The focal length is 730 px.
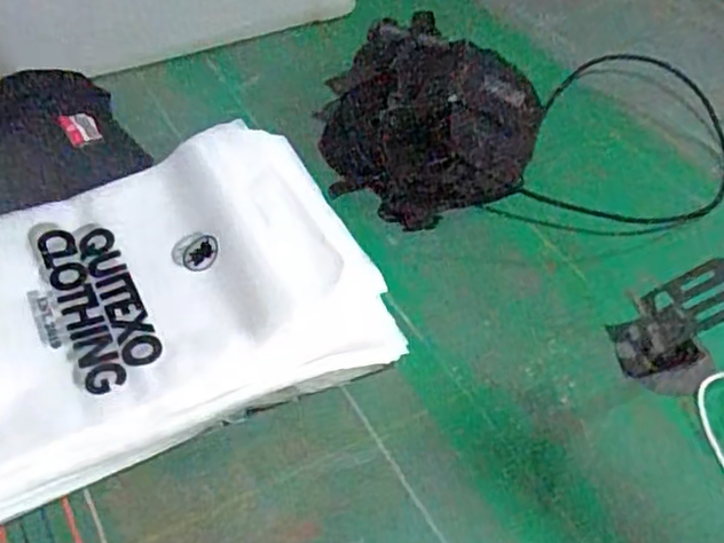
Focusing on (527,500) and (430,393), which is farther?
(430,393)

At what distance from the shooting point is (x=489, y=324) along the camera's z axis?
68.7cm

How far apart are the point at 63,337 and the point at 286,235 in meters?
0.211

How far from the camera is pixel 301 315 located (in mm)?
602

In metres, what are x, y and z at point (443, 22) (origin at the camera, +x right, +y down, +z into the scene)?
(0.131, -0.399, 1.176)

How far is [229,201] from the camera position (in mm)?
703

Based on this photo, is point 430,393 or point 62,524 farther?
point 430,393

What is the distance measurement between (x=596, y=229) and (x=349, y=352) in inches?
12.86

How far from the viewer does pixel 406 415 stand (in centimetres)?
61.4

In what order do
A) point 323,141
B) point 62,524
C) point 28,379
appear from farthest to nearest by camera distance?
point 323,141 > point 28,379 > point 62,524

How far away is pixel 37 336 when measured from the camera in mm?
620

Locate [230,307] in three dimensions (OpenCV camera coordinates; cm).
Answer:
(-11.2, 3.1, 62.3)

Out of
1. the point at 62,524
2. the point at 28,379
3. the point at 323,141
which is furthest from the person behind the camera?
the point at 323,141

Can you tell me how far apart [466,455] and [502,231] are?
27.1 cm

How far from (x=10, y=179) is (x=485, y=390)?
0.666 m

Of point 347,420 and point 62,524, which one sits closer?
point 62,524

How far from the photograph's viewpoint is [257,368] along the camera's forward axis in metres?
0.585

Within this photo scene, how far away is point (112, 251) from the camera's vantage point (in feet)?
2.224

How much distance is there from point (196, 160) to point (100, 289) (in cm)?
17.0

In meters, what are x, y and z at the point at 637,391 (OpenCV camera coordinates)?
(0.236, 0.103, 0.632)

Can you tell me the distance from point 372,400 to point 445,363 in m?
0.079

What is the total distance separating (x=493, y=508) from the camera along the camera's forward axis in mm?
561

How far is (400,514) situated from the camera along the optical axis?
55.4cm
